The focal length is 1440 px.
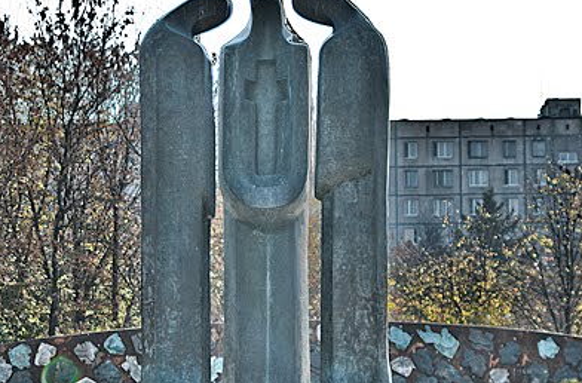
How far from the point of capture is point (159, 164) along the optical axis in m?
15.3

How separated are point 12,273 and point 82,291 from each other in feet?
5.86

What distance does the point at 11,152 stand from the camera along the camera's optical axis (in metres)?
34.8

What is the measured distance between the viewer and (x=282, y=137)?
15.1 metres

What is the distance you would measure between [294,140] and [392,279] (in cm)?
3759

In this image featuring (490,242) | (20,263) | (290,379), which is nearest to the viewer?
(290,379)

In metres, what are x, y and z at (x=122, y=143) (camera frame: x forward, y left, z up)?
(34.90, 4.10, 1.17)

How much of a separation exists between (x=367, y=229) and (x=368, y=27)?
2.17 m

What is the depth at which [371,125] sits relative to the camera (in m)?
15.3

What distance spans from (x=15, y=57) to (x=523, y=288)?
2152 cm

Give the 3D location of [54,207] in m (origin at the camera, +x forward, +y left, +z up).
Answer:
(35.55, 5.87, -0.39)

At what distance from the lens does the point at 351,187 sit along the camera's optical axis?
15.3m

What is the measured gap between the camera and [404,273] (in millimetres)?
51396

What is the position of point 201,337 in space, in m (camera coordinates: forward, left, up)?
(15.10, 0.94, -1.54)

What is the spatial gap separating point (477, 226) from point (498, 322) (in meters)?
15.2

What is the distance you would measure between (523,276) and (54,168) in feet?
67.1

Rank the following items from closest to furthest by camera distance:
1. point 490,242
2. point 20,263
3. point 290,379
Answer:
point 290,379 → point 20,263 → point 490,242

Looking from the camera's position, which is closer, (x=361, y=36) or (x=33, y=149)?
(x=361, y=36)

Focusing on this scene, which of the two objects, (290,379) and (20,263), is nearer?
(290,379)

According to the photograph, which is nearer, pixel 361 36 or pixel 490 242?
pixel 361 36

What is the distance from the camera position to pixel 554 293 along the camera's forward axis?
5241 centimetres

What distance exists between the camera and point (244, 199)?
1478 cm

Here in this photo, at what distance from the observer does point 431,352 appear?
21651mm
